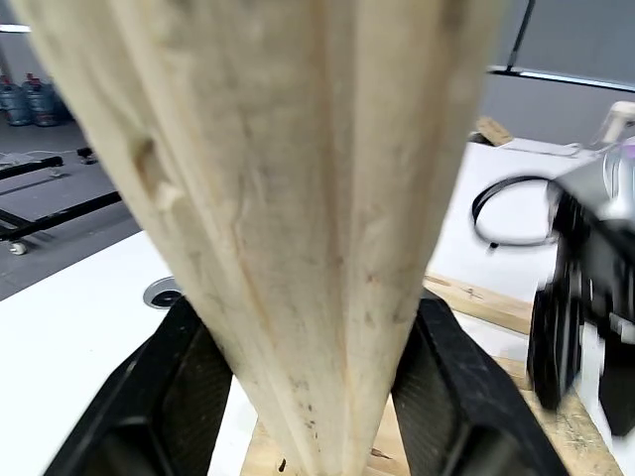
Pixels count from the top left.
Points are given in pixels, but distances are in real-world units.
the spot at pixel column 43, row 359–the spot at pixel column 138, row 299 distance: 8.1 cm
the spot at pixel column 322, row 426–the spot at pixel column 114, row 309 distance: 27.3 cm
the spot at pixel column 206, row 351–the spot at pixel column 33, row 368 distance: 25.4 cm
the spot at pixel column 255, row 355-the spot at pixel column 114, row 309 closer to camera: the spot at pixel column 255, row 355
the spot at pixel column 206, row 351 range from camera: 6.5 cm
range to the spot at pixel column 138, row 299: 28.9 cm
closer one (the spot at pixel column 33, row 368, the spot at pixel column 322, row 426): the spot at pixel column 322, row 426
the spot at pixel column 43, row 359 distance to camera: 23.0 cm
